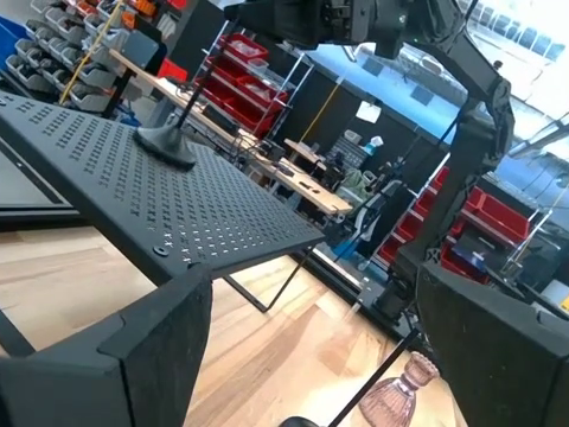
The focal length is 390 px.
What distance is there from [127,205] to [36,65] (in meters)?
3.400

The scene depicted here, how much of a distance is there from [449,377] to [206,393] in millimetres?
295

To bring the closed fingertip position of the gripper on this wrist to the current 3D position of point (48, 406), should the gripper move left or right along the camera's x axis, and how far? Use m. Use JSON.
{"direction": "left", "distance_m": 0.036}

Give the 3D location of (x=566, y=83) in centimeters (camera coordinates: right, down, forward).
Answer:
(261.2, -120.4, 353.5)

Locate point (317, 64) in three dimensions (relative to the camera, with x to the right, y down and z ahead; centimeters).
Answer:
(40.0, -182.3, 471.3)

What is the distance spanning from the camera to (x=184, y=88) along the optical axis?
2.623 m

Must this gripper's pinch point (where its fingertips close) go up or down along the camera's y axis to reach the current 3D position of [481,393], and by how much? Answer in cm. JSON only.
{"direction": "down", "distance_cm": 1.7}

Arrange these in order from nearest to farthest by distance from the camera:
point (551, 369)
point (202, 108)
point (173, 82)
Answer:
point (551, 369) < point (202, 108) < point (173, 82)

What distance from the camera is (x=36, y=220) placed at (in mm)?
407

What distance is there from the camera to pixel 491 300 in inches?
3.16

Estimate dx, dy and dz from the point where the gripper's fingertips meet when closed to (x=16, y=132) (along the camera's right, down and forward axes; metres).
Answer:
(-0.185, -0.073, 0.138)

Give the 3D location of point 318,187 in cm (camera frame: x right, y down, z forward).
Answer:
(22.1, -16.6, 251.3)

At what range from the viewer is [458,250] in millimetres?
4297

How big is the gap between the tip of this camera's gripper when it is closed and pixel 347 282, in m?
0.723

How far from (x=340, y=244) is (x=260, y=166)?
5.288 ft

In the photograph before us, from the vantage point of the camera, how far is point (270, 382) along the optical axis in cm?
40.5

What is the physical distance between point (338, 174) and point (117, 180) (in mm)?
2806

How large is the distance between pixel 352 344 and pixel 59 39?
3.271m

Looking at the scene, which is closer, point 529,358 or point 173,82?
point 529,358

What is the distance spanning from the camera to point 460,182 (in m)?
0.652

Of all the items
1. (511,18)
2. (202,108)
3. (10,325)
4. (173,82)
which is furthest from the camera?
(511,18)

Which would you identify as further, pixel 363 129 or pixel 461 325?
pixel 363 129

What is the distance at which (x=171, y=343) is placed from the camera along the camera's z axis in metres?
0.075

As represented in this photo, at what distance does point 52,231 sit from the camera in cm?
41.0

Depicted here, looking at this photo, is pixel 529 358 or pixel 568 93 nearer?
pixel 529 358

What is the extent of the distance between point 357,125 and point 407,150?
0.645 meters

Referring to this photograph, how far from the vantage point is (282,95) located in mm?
4775
